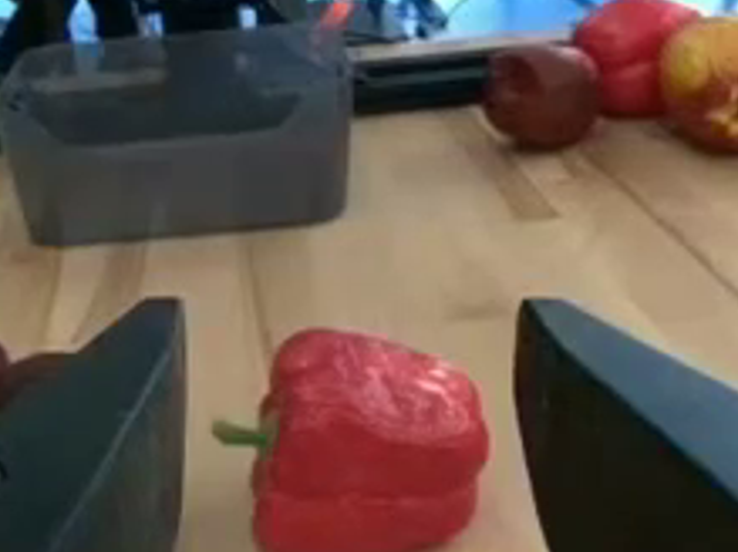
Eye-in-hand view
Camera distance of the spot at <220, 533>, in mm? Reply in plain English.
It's roughly 376 millimeters from the lens.
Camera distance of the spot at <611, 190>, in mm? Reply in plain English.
It's roughly 627 millimeters from the lens.
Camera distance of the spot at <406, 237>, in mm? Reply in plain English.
It's roughly 583 millimeters from the lens.
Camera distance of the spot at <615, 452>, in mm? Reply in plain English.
It's roughly 86 millimeters from the lens.
